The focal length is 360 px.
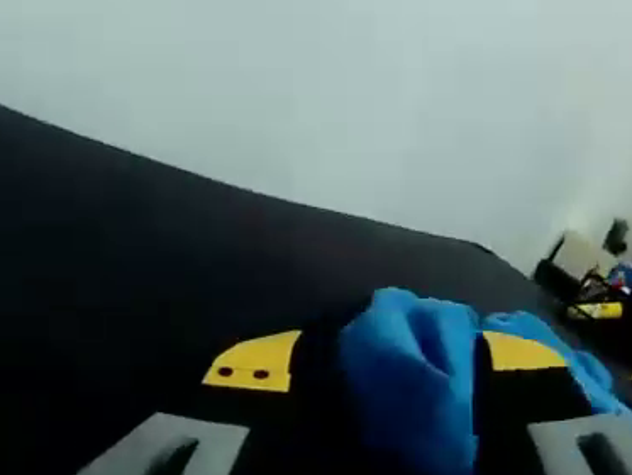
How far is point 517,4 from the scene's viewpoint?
0.436m

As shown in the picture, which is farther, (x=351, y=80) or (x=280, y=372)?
(x=351, y=80)

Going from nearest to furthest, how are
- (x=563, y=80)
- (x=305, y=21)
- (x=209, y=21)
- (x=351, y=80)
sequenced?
(x=209, y=21) → (x=305, y=21) → (x=351, y=80) → (x=563, y=80)

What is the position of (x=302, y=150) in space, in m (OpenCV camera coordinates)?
(-0.018, -0.108, 0.442)

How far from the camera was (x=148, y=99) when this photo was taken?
0.324 m

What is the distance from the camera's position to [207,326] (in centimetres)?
20.0

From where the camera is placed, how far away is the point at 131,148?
0.347m

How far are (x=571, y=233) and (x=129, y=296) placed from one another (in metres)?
1.390

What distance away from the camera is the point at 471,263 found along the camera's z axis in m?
0.587

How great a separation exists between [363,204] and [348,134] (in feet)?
0.406

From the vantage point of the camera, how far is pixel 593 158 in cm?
92.8

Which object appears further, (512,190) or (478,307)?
(512,190)

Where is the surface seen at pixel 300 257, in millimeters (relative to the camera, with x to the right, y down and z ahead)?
(-14, 18, 337)

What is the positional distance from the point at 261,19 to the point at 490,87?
411mm

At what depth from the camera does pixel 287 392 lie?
0.083 metres

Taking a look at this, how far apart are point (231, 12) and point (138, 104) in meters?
0.134

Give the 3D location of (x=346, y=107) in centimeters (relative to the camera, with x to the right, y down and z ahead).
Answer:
(3.6, -16.3, 43.1)

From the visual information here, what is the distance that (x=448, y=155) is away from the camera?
0.565m

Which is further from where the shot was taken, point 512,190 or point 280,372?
point 512,190

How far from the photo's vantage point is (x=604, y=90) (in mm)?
739

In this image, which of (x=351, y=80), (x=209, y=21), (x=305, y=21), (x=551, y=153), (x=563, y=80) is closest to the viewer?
(x=209, y=21)

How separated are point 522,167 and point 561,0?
0.391 metres

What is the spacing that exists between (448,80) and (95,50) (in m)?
0.473
